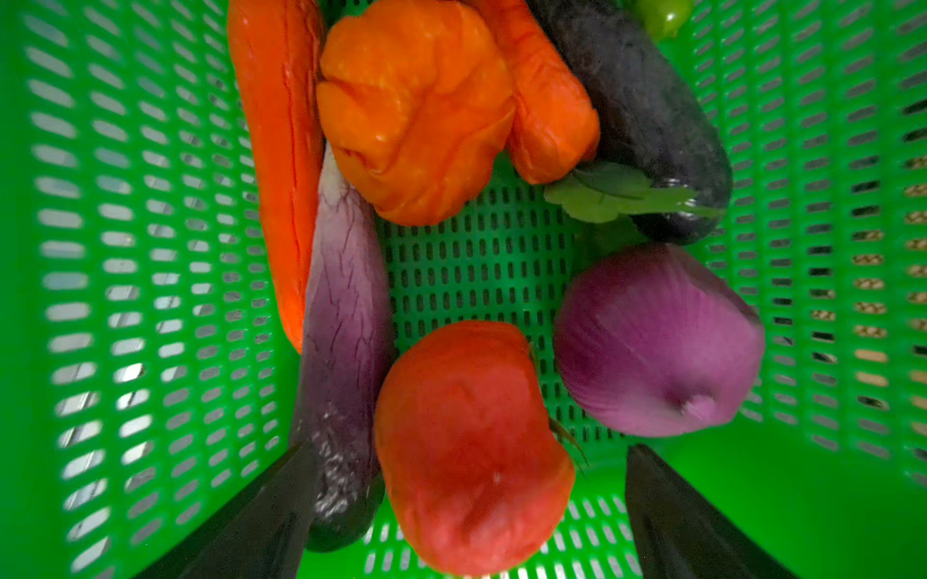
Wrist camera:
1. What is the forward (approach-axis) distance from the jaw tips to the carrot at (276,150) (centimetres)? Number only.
7.4
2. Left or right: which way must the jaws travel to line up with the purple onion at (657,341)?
right
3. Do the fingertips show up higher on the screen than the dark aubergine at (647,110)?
no
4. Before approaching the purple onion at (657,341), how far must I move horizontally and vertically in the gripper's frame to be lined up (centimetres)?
right 6.3, up 2.3
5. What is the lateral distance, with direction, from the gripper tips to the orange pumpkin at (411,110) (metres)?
left 0.017
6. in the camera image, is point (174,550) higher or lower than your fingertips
lower
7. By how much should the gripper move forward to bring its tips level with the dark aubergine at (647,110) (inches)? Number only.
3.2
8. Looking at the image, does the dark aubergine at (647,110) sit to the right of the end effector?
yes
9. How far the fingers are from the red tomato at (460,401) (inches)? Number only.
0.7
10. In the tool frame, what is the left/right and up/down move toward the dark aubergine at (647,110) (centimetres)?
right 7.2, up 8.6
